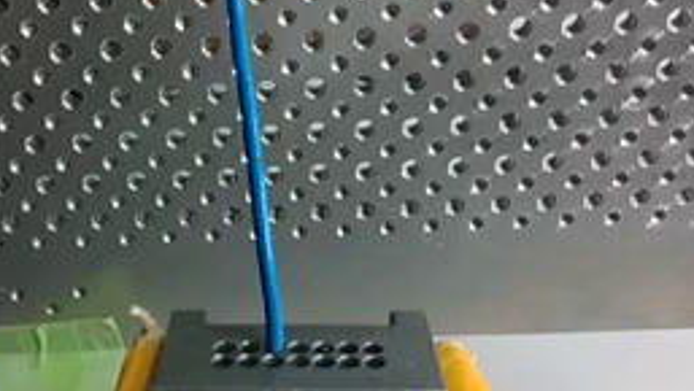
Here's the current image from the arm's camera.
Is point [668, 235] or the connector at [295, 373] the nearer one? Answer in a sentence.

Comparing point [668, 235] and the connector at [295, 373], the smaller distance from the camera belongs to the connector at [295, 373].

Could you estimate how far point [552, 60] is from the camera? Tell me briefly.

The distance from the camera to point [552, 60] is 0.328m.

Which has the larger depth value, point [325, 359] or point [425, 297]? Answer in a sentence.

Comparing point [425, 297] and point [325, 359], the more distant object is point [425, 297].

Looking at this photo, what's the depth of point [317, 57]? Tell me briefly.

In camera coordinates, point [317, 57] has a depth of 0.323m.

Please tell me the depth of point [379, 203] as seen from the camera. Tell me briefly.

In camera coordinates, point [379, 203] has a depth of 0.359m.

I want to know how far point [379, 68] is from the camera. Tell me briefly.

Point [379, 68] lies at roughly 0.326m from the camera.

